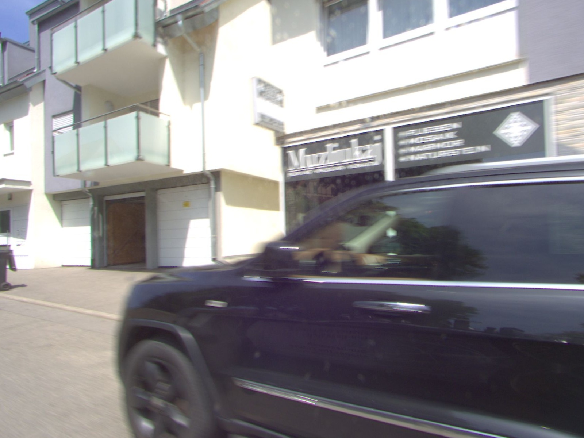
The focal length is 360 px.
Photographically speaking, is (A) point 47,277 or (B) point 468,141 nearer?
(B) point 468,141

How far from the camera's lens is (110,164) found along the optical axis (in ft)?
30.0

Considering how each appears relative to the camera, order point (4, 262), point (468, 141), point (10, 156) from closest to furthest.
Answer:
point (468, 141) → point (4, 262) → point (10, 156)

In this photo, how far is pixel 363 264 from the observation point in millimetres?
2913

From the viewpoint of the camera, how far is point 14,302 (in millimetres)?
7472

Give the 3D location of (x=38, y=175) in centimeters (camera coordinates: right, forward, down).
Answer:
(-875, 1293, -144)

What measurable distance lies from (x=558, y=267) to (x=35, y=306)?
8.24 meters

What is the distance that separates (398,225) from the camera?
10.1 ft

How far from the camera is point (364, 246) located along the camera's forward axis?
3219mm

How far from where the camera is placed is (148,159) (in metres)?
8.73

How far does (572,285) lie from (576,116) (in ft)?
10.7

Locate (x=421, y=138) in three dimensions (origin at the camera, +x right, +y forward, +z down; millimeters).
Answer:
(2085, 5682, -1248)

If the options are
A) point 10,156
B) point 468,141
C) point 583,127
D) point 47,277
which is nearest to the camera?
point 583,127

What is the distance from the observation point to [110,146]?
9149 millimetres

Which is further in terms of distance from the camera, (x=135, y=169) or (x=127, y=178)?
(x=127, y=178)

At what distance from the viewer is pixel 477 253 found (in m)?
1.45

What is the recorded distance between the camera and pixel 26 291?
27.4 ft

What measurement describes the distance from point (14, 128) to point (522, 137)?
16320 millimetres

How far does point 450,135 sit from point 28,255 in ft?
45.9

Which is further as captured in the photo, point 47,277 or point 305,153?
point 47,277

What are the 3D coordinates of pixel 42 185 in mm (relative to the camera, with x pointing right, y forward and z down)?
(-8661, 12984, -1106)

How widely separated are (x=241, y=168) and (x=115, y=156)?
3.06 metres

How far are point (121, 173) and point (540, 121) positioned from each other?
9753mm
